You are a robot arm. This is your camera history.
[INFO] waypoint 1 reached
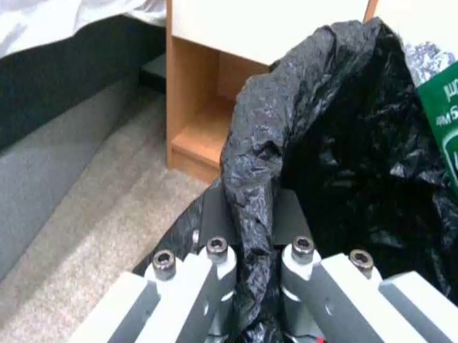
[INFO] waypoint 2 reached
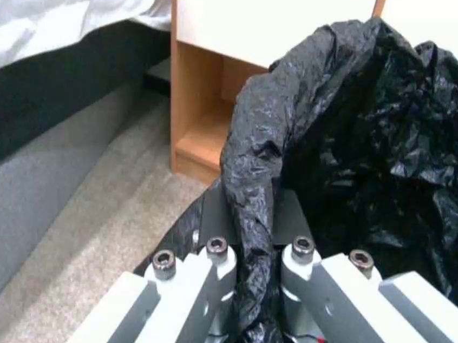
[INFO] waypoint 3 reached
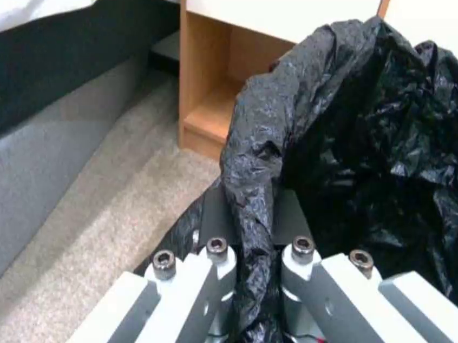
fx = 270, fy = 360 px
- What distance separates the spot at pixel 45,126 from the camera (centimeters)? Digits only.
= 45.9
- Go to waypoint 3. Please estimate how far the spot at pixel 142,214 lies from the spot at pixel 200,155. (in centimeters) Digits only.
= 22.0
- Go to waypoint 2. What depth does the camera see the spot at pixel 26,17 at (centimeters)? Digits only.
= 31.7
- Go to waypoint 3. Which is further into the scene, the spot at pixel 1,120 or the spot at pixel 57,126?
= spot at pixel 57,126
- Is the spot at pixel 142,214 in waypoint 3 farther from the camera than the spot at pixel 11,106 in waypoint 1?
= yes
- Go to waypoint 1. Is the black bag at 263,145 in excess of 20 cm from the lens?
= no
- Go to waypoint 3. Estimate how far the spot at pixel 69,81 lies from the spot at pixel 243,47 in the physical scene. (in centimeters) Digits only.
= 54.3
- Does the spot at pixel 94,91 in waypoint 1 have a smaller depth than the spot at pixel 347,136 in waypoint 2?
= no
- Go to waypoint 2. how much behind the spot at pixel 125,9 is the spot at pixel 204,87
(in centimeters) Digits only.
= 32.6
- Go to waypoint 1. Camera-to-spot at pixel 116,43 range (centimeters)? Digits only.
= 55.1
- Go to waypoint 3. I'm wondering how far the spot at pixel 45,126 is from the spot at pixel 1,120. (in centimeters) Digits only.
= 9.7
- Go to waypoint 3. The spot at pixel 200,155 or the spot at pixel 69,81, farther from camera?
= spot at pixel 200,155
